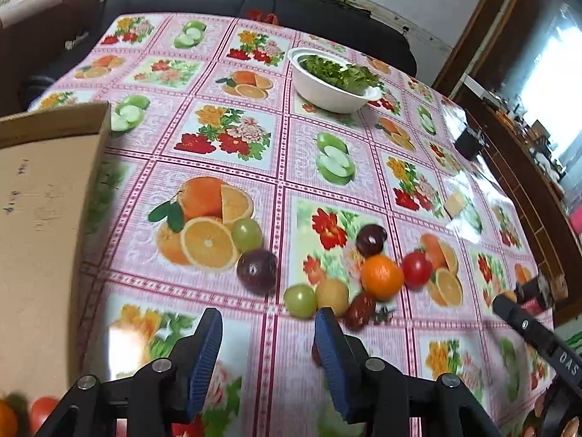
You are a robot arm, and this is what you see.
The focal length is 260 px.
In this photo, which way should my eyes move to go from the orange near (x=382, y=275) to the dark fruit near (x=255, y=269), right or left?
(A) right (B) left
(B) left
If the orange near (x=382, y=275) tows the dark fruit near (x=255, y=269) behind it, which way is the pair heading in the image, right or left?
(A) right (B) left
(A) right
